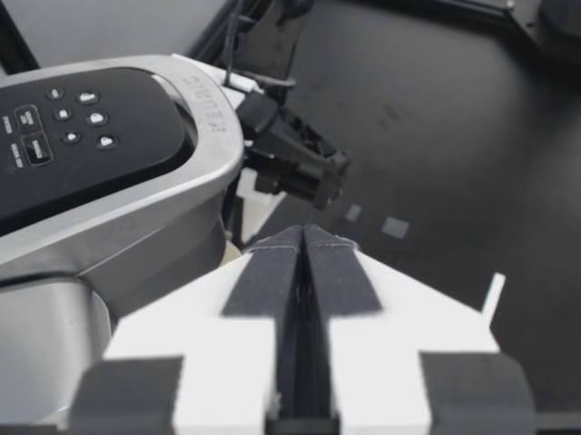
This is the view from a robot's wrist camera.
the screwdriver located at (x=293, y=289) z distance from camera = No screwdriver in view
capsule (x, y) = Not visible
